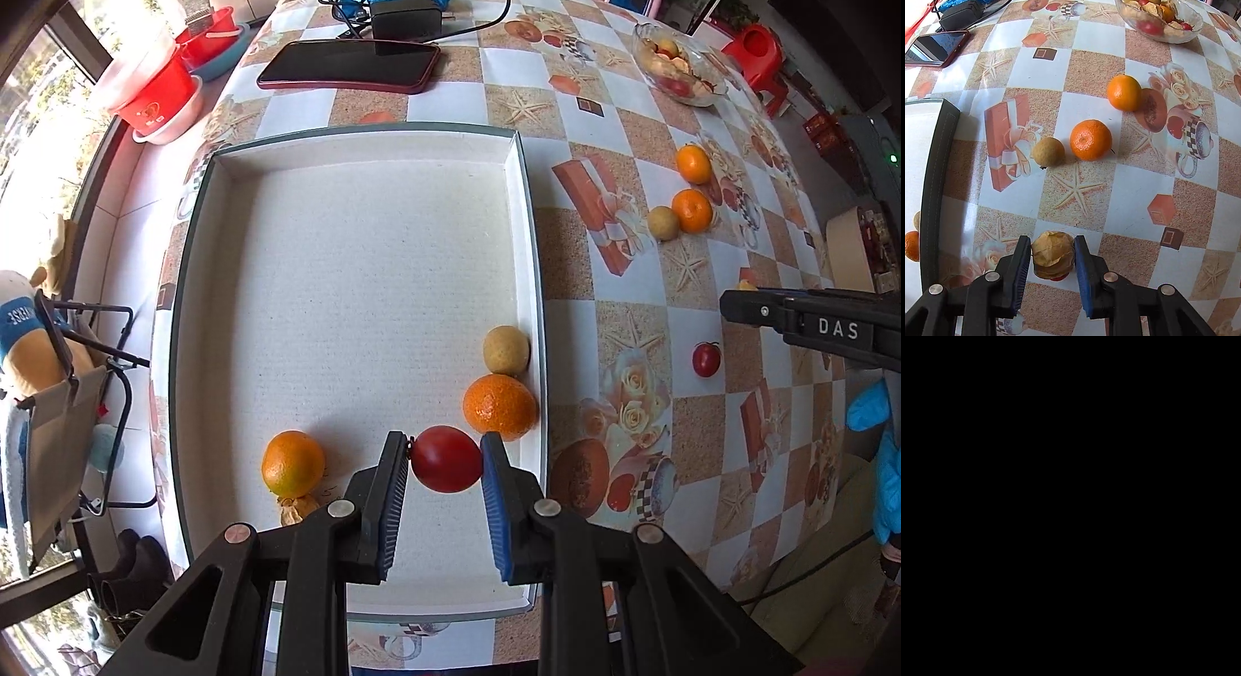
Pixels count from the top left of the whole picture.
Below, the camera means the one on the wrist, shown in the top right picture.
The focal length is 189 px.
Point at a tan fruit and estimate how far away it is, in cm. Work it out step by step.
Position in the image: (1048, 152)
Opposite edges: (1037, 163), (1061, 142)
Apparent size = sqrt((1061 - 1037)**2 + (163 - 142)**2) = 32 px
True size ~ 2.7 cm
Depth = focal length * true size / apparent size = 189 * 2.7 / 32 = 15.9 cm
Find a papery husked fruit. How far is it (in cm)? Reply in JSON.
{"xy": [1053, 253], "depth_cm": 10.6}
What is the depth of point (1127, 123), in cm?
16.8
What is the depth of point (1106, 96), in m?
0.171
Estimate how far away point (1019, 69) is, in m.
0.183
